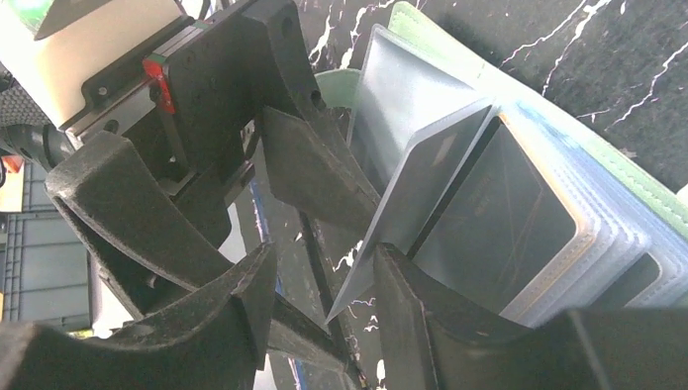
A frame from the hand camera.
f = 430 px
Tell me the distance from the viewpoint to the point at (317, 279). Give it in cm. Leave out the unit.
30.5
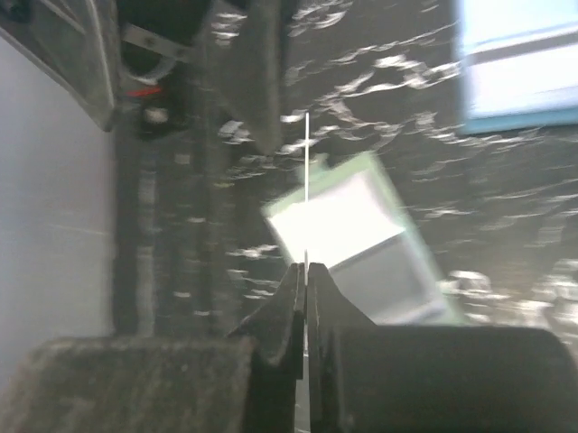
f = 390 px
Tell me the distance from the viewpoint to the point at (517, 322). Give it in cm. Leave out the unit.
27.1
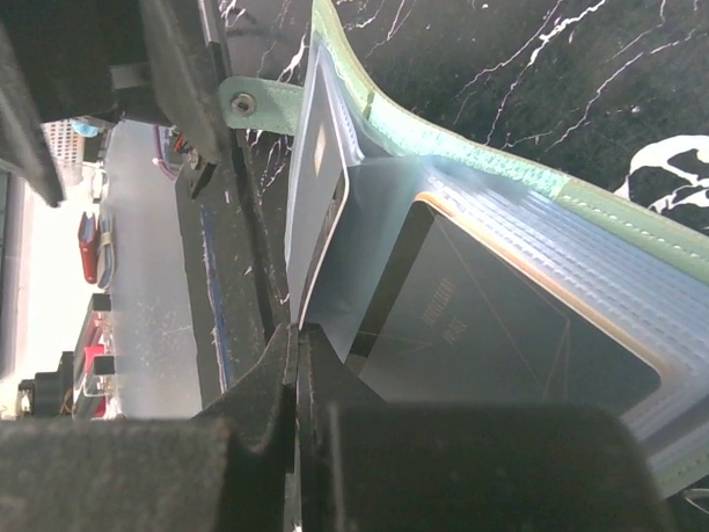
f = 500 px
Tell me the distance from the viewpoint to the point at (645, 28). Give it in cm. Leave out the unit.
14.1
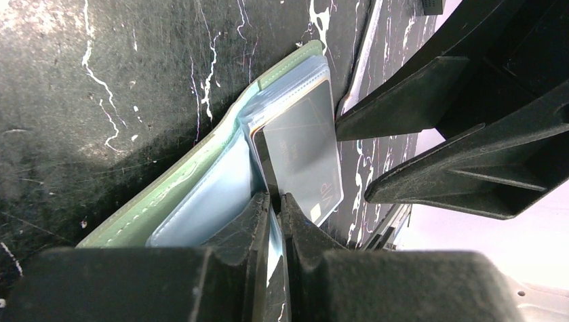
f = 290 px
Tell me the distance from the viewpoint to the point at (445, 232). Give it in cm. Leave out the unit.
67.7
